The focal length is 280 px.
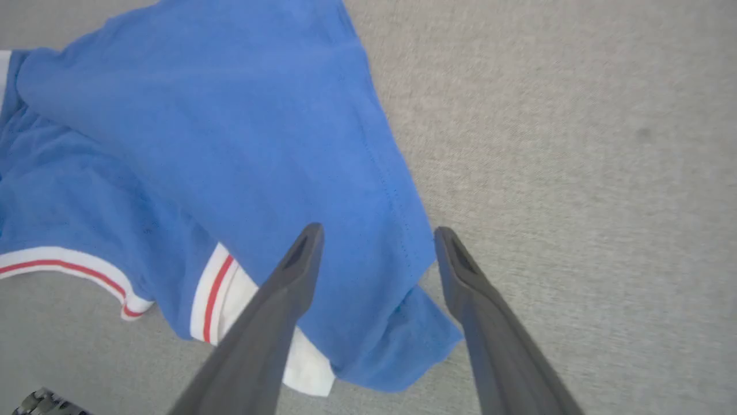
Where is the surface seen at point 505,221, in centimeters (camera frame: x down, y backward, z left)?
(0.9, -15.6, -7.5)

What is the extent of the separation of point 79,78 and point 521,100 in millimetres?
328

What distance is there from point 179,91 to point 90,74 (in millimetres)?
112

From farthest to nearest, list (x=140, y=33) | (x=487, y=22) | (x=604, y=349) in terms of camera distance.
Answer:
(x=140, y=33) > (x=487, y=22) > (x=604, y=349)

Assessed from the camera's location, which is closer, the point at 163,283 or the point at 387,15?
the point at 163,283

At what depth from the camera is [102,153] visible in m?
0.20

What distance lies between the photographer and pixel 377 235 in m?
0.15

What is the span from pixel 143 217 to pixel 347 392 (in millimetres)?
168

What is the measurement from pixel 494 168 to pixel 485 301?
109 mm

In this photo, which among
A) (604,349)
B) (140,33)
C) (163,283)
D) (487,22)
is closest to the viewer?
(604,349)

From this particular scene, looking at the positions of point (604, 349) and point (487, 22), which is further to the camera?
point (487, 22)

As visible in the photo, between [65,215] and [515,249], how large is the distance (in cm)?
29.9

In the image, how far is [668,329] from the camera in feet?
0.45

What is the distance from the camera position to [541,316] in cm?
14.5

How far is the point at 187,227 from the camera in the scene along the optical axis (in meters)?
0.18

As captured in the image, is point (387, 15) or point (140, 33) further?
point (140, 33)

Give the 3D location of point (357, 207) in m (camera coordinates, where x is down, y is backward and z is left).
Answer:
(0.001, -0.157, 0.006)

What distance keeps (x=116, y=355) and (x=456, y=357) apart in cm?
22.7

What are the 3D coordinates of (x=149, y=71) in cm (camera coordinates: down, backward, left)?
(-10.3, -21.1, 16.8)

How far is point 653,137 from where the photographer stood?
155mm

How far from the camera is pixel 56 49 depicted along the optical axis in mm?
250

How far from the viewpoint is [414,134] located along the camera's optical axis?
17.5 centimetres

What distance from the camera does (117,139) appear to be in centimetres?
18.0
